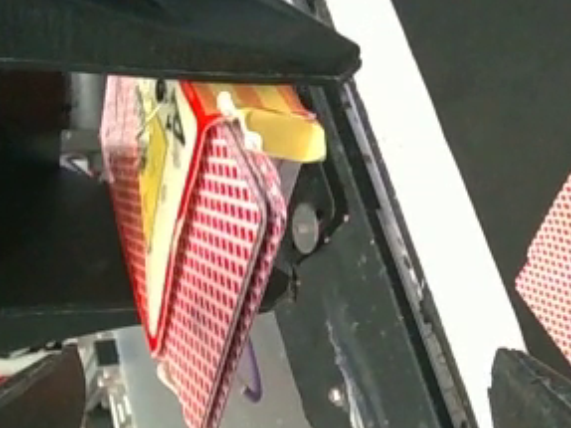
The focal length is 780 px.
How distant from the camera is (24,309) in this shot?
0.605ft

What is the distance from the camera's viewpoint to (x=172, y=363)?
0.570 feet

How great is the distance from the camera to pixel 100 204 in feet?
0.718

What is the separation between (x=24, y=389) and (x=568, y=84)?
242 millimetres

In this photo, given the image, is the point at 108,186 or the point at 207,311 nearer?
the point at 207,311

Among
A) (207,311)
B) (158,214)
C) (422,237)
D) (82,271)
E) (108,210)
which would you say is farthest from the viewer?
(422,237)

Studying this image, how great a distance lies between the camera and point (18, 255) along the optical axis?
198mm

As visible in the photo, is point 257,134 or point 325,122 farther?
point 325,122

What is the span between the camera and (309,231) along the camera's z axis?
1.524 ft

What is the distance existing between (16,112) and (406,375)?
25.7 cm

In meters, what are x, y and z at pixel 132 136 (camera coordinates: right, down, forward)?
(-0.038, -0.019, 0.195)

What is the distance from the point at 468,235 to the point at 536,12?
0.325ft

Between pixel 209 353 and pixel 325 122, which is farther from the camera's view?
pixel 325 122

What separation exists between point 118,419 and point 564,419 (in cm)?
83.0

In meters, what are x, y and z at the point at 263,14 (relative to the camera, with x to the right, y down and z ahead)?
(-0.004, -0.041, 0.165)

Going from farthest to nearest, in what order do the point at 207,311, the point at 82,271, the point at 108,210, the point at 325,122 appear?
1. the point at 325,122
2. the point at 108,210
3. the point at 82,271
4. the point at 207,311

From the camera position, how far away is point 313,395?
477 millimetres

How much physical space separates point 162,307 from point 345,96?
0.288 metres

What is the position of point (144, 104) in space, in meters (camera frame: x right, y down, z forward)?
(-0.032, -0.025, 0.183)

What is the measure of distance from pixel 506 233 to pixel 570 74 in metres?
0.071

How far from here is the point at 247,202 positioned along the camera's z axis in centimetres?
13.2

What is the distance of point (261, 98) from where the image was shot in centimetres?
14.9

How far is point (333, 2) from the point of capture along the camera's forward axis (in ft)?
1.475
